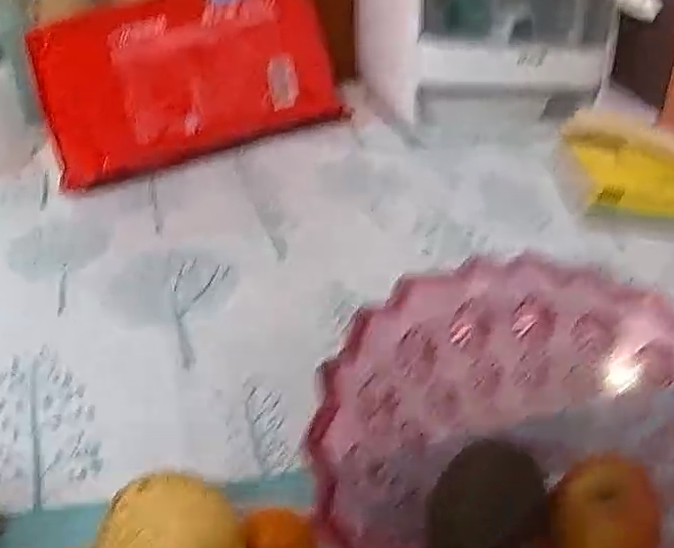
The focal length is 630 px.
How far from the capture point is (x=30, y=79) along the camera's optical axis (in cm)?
57.9

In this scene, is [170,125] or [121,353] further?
[170,125]

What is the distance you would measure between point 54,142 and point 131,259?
0.483 ft

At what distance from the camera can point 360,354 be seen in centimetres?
31.6

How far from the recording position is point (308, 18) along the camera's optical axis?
0.592m

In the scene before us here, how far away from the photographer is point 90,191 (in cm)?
54.6

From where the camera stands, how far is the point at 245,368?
0.388m

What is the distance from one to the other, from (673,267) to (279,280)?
0.356m

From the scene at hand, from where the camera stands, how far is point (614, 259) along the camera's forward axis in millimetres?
511

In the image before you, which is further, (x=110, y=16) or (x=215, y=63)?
(x=215, y=63)

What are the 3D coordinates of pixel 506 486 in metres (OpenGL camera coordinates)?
(0.081, -0.092, -0.267)

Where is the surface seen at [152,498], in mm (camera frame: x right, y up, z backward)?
(-74, -92, -236)

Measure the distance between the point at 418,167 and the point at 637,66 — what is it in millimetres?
2880

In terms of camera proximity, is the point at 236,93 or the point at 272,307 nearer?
the point at 272,307

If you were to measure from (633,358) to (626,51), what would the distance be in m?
3.140

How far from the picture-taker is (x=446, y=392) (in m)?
0.350

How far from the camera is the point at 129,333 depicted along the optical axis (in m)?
0.404

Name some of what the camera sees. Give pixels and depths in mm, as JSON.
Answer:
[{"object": "dark avocado", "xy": [486, 509], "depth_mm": 258}, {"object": "pink scalloped bowl", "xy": [655, 325], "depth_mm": 360}, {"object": "red-yellow apple", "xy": [603, 524], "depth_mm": 253}]
